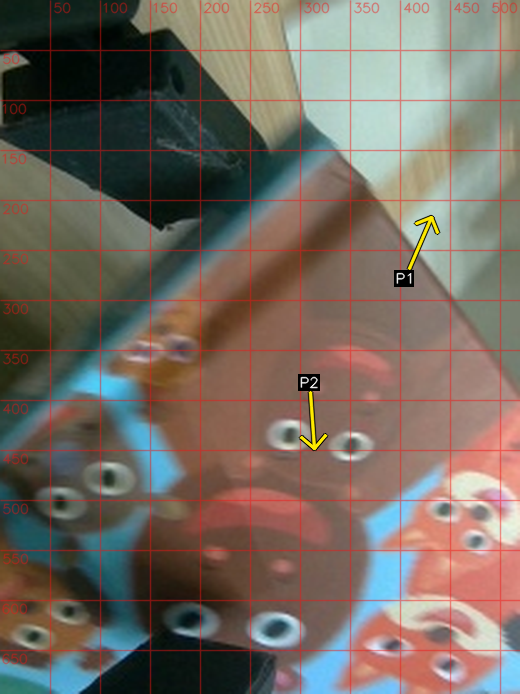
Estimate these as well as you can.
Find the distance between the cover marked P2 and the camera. roughly 101 mm
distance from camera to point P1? roughly 302 mm
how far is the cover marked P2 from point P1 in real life roughly 236 mm
